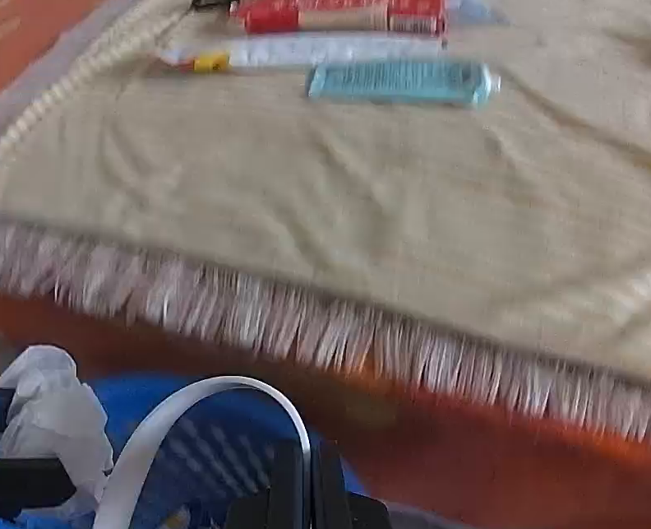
Answer this for the image: pixel (418, 315) closer to the camera than the teal tube at pixel (403, 85)?
A: Yes
B: No
-> A
Answer this for the image: pixel (77, 395) closer to the camera than the white wrapper at pixel (309, 51)?
A: No
B: Yes
-> B
Answer this for the image: the tissue at pixel (53, 415) closer to the camera than pixel (445, 412)?
A: No
B: Yes
-> B
